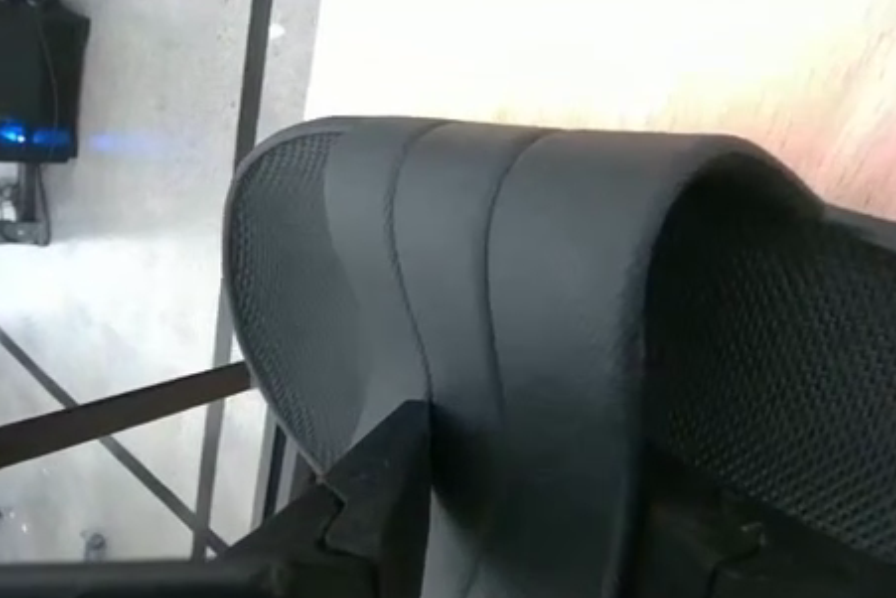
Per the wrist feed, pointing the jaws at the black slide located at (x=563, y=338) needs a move up.
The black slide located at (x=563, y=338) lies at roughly 79 millimeters from the camera.
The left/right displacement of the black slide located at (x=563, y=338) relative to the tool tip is 4 millimeters to the right.
